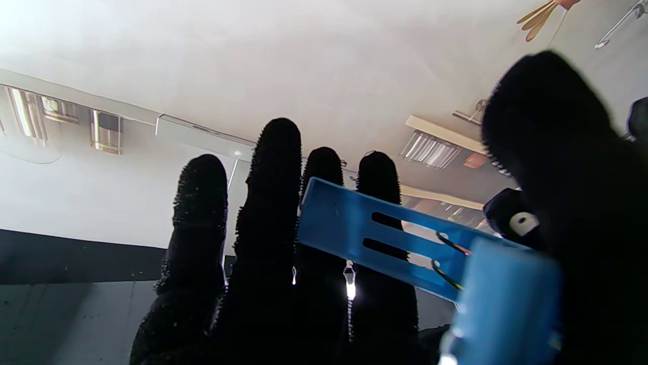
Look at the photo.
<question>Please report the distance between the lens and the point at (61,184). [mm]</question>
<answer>719</answer>
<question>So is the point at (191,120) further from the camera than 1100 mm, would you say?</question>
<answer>No</answer>
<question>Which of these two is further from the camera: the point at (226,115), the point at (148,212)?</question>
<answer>point at (148,212)</answer>
